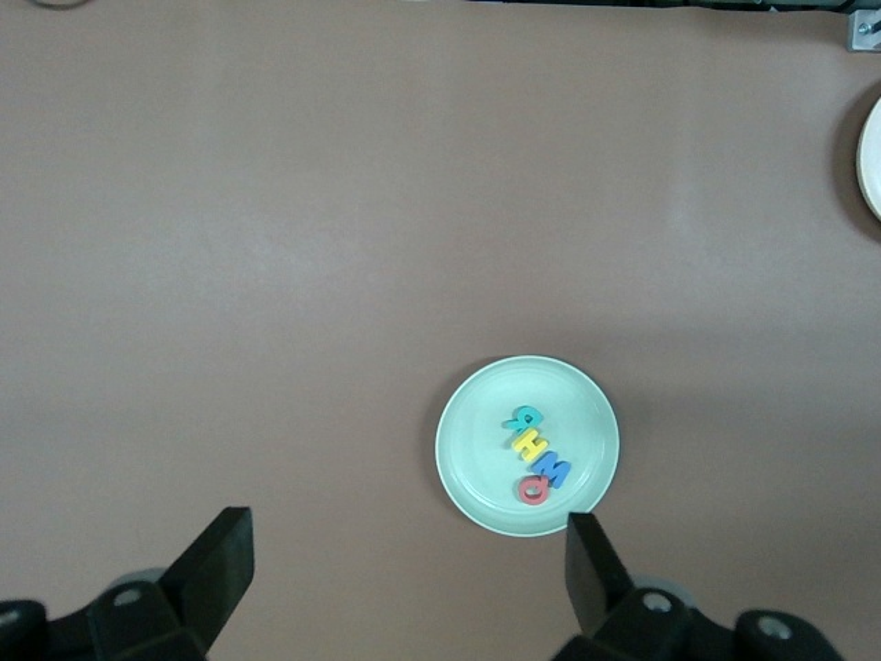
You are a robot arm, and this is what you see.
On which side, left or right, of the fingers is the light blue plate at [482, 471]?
right
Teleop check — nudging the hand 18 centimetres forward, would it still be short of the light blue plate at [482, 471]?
yes
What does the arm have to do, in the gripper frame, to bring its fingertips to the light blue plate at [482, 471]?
5.2 centimetres right / 12.6 centimetres down / 42.3 centimetres forward
